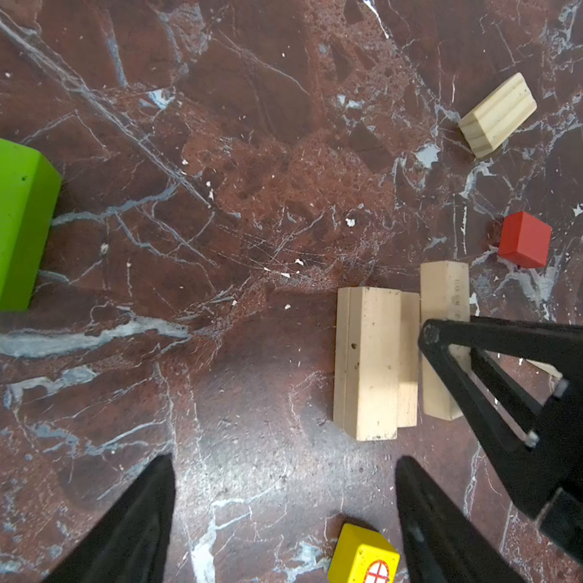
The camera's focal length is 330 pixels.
### If the gripper must avoid moving toward the pale grooved block at (486, 126), should it shift right or left in the camera image?
Left

### To centre the pale grooved block at (486, 126) in the photo, should the pale grooved block at (486, 126) be slid right or left, as seen from the camera?
Left

### Reading the photo as a north-up map, which of the red cube at (525, 235) or the pale grooved block at (486, 126) would you reach first when walking in from its southern edge?
The red cube

### If you slide a card upward over the picture from the bottom, which of the red cube at (525, 235) or the pale grooved block at (486, 126) disappears later?
The pale grooved block

### Which direction, right or left, would the red cube at (525, 235) travel in this view if relocated to the gripper's other side?
Left

